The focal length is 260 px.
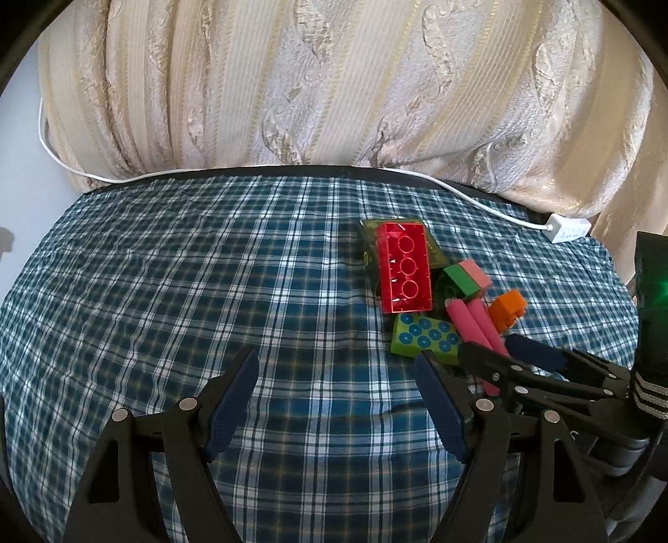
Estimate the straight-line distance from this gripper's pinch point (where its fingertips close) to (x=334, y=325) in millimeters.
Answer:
62

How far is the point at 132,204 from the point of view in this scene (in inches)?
11.49

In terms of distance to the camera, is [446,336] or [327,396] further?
[446,336]

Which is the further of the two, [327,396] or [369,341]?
[369,341]

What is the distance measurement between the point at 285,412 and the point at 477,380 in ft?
0.464

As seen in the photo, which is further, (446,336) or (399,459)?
(446,336)

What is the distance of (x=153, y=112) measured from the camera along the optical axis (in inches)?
10.05

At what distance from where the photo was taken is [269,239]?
0.255 m

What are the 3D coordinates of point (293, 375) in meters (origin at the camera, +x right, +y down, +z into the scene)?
(-0.028, 0.062, 0.163)

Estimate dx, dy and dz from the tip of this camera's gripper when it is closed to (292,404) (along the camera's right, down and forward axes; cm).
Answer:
(-2.6, 4.2, 1.8)

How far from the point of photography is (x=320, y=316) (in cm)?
19.7

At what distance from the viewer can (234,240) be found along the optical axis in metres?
0.250

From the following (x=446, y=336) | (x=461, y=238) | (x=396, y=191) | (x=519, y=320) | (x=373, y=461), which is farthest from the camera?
(x=396, y=191)

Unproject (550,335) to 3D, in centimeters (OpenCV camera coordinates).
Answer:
(22.5, 5.5, 19.5)

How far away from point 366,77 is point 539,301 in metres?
0.358

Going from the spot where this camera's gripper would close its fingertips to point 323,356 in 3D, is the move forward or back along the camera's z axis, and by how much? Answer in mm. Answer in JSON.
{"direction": "forward", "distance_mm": 44}

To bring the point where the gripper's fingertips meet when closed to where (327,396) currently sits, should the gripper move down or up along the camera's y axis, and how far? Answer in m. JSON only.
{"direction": "down", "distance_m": 0.038}

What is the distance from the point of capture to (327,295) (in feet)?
0.693

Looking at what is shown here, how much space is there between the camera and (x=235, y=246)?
244 millimetres

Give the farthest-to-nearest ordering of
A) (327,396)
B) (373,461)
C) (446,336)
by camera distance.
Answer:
(446,336) → (327,396) → (373,461)

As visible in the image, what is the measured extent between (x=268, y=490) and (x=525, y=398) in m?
0.142

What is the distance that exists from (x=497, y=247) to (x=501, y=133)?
0.163m

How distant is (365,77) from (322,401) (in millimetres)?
376

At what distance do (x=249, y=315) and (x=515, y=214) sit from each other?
1.460 ft

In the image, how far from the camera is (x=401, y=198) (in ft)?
1.100

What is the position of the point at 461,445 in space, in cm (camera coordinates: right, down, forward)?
(3.9, 5.0, 6.1)

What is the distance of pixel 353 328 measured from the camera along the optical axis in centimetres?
19.1
